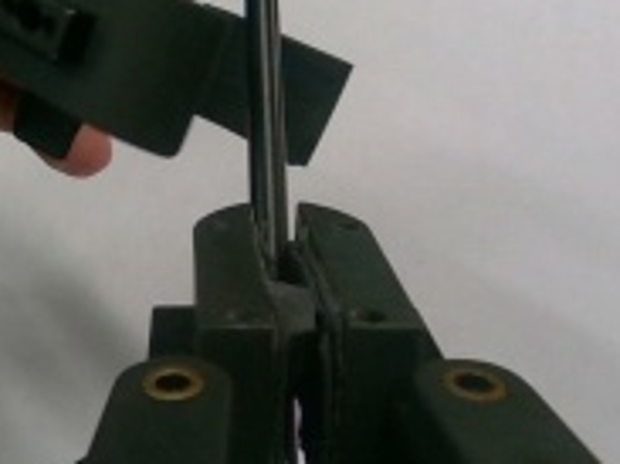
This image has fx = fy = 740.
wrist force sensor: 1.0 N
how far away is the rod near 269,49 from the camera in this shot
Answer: 0.117 m or so.
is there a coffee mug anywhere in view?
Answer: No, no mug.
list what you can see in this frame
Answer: A dark two-jaw gripper, a shiny metal rod, a dark flat-sided part, a bit of someone's finger and a plain pale background.
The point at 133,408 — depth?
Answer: Maybe 0.069 m.
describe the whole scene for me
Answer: A dark gripper reaches up from the bottom of the frame, with a shiny upright rod at its jaws. Behind the rod, a hand at the left edge is holding a dark, angular part. The background is plain and pale, and the image is a bit blurry.
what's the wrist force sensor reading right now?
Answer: The wrist force sensor reads 1.0 N.
